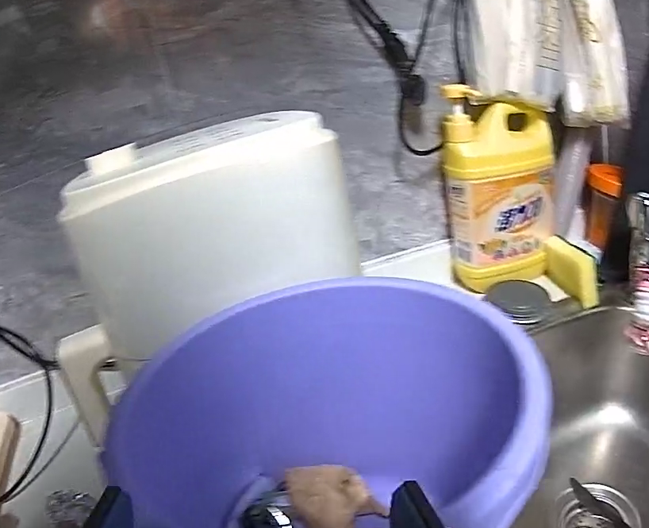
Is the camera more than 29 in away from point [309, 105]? No.
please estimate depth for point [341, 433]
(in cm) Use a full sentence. Point [341, 433] is at a depth of 30.8 cm.
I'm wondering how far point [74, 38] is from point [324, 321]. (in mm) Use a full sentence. Between point [324, 321] and point [74, 38], the distance is 383 mm.
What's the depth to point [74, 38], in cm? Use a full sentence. Point [74, 38] is at a depth of 41.0 cm.
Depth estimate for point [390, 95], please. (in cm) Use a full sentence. From the lens, point [390, 95] is about 54.1 cm away.
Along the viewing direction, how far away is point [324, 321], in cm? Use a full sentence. From the lens, point [324, 321] is about 29.2 cm away.
